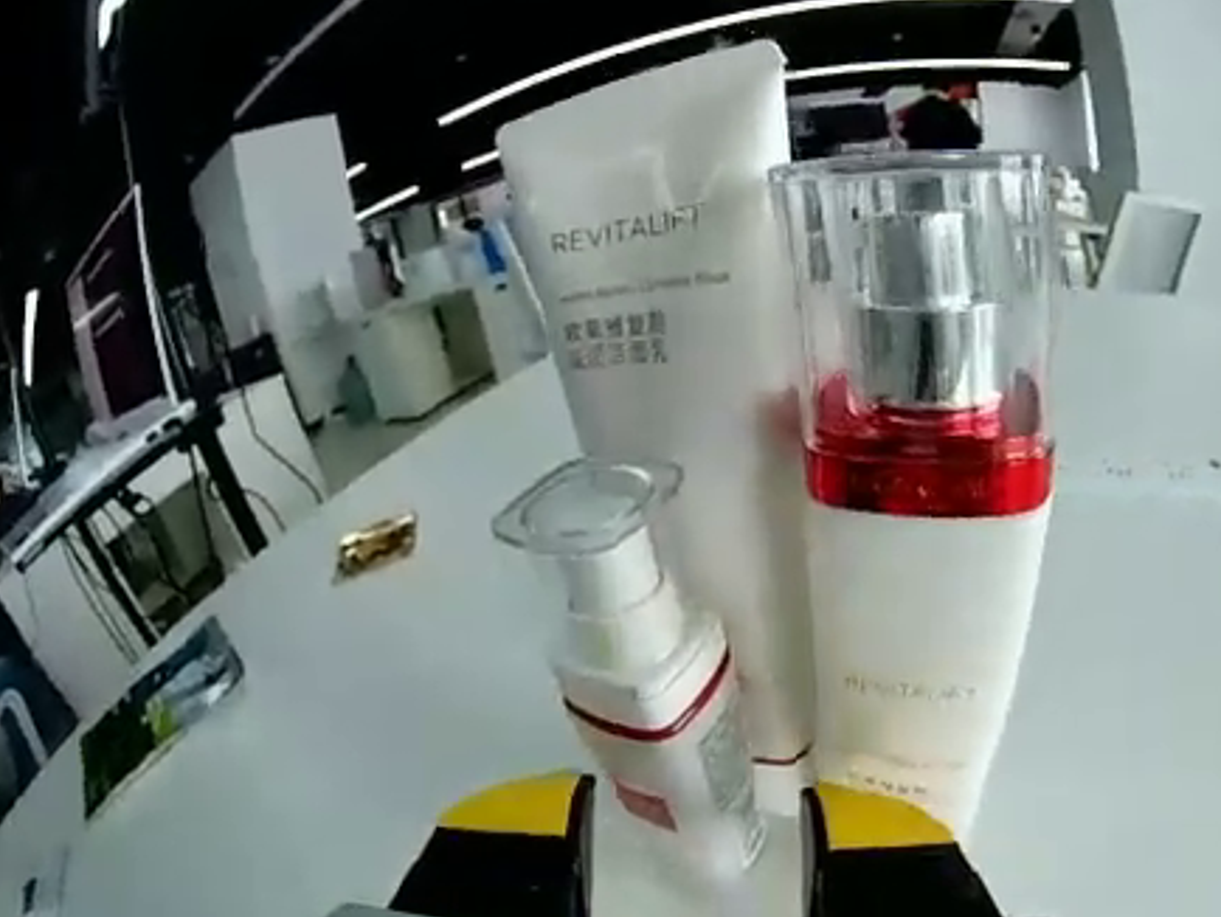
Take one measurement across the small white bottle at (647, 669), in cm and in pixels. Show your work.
Physical size ≈ 3.1 cm
Opposite edges: (564, 692), (727, 648)
Apparent size = √((727 - 564)² + (692 - 648)²) = 169 px
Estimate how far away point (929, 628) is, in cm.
8.5
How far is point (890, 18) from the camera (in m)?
3.46
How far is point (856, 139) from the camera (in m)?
3.81
